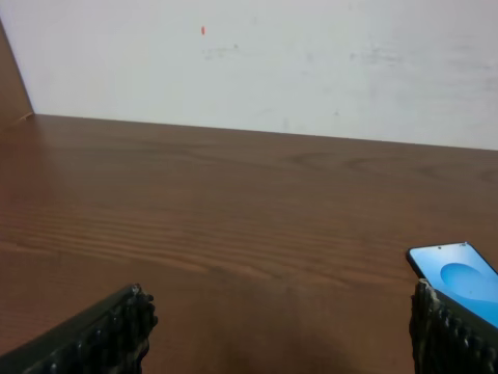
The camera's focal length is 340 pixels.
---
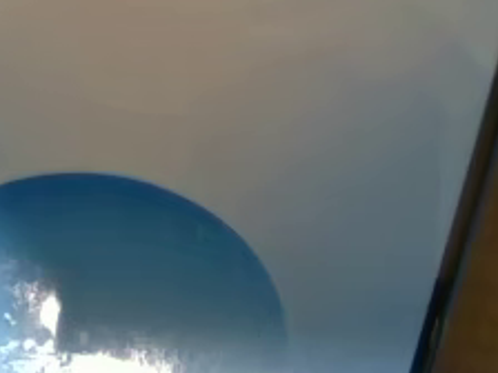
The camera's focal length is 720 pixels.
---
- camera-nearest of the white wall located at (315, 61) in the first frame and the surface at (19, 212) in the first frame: The surface at (19, 212) in the first frame
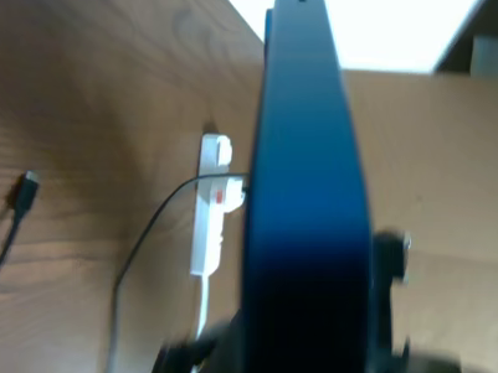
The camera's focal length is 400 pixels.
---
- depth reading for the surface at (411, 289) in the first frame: 0.297 m
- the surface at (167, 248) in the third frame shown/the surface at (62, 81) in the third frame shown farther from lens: The surface at (167, 248) in the third frame shown
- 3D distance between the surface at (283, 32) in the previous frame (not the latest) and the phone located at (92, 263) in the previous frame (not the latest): 0.030 m
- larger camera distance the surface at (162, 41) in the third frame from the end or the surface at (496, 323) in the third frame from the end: The surface at (162, 41) in the third frame from the end
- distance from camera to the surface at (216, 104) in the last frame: 0.634 m
